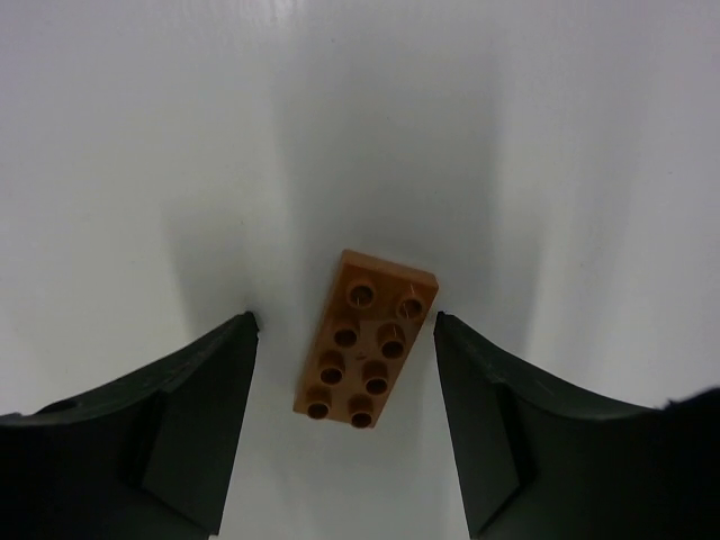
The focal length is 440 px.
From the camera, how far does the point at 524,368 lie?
95mm

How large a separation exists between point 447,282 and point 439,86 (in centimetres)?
6.2

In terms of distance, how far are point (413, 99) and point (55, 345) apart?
0.15m

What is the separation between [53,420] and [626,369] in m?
0.18

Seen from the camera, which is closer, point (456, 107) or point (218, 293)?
point (456, 107)

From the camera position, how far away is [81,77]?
0.12 meters

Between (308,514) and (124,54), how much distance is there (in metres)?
0.19

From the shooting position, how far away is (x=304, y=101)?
12.0 cm

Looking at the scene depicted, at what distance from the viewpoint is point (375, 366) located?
15.2cm

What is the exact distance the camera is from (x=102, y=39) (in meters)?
0.11

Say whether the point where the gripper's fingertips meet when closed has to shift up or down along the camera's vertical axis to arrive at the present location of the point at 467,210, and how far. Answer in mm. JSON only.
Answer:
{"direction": "up", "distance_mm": 37}

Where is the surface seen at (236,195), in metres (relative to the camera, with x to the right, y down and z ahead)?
(-0.038, -0.022, 0.131)

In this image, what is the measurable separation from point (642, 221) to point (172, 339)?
16.2cm

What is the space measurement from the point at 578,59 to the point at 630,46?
0.01 m

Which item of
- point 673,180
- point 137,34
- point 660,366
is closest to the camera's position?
point 137,34

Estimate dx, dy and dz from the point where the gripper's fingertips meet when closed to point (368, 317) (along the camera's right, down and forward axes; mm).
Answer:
(8, -3, -7)

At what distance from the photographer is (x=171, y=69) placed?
115 millimetres

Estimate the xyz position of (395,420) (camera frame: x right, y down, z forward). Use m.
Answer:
(0.012, 0.060, 0.175)

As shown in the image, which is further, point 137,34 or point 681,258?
point 681,258

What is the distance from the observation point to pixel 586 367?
16.7cm

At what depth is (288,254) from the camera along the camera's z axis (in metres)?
0.14

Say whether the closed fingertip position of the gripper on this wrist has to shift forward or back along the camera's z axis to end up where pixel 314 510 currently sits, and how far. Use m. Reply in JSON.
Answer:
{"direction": "forward", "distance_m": 0.050}

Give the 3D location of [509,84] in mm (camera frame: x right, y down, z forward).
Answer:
(40, -51, 120)

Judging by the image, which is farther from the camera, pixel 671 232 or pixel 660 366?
pixel 660 366

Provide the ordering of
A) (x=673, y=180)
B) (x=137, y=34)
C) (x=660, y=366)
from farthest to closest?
(x=660, y=366) > (x=673, y=180) > (x=137, y=34)

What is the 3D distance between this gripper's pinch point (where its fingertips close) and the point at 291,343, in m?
0.02

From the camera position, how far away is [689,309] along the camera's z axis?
0.16 m
